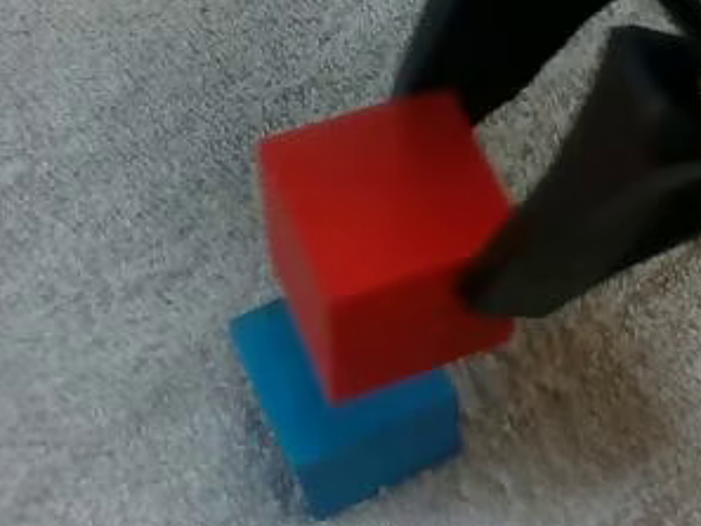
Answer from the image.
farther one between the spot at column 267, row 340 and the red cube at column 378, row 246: The spot at column 267, row 340.
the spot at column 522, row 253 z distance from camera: 0.235 m.
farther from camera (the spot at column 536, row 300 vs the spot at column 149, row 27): The spot at column 149, row 27.
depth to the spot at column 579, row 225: 0.219 m.
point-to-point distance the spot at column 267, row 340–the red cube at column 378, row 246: 0.081 m.
